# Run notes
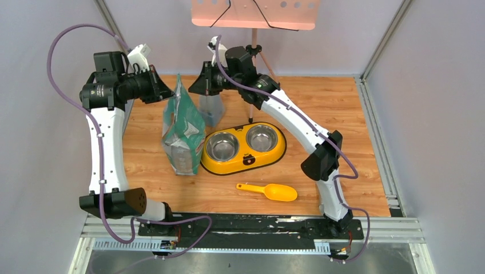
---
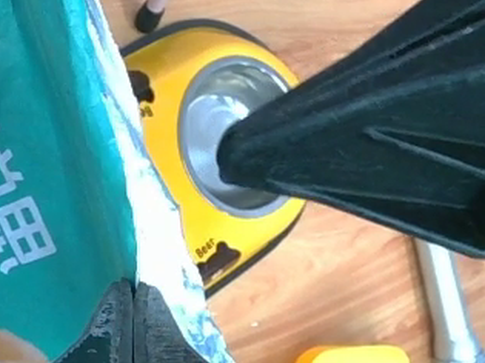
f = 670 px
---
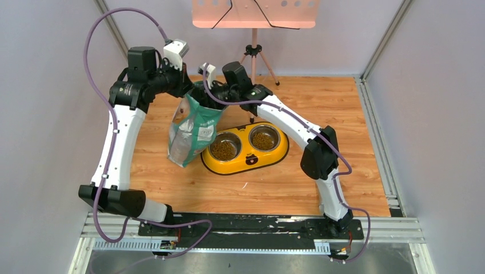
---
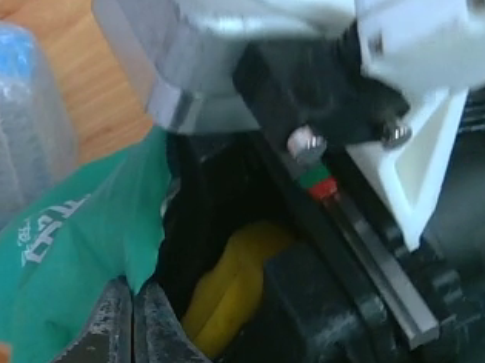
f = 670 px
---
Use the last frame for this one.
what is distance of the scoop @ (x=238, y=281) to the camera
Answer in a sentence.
The scoop @ (x=238, y=281) appears at a camera distance of 17.2 cm.
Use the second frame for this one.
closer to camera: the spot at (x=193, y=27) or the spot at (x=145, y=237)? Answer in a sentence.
Of the spot at (x=193, y=27) and the spot at (x=145, y=237), the camera is closer to the spot at (x=145, y=237).
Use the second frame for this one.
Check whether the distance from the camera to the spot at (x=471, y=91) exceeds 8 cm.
Yes
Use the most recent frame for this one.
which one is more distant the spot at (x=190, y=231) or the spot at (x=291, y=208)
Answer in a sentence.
Looking at the spot at (x=190, y=231) and the spot at (x=291, y=208), the one further back is the spot at (x=190, y=231).
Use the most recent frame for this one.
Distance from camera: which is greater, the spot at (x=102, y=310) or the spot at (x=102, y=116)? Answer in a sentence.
Seen from the camera, of the spot at (x=102, y=310) and the spot at (x=102, y=116) the further one is the spot at (x=102, y=116).
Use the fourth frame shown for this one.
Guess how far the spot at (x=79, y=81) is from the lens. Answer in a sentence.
The camera sees the spot at (x=79, y=81) at a depth of 51.3 cm.
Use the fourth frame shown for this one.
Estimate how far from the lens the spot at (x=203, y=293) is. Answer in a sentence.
The depth at the spot at (x=203, y=293) is 18.1 cm.
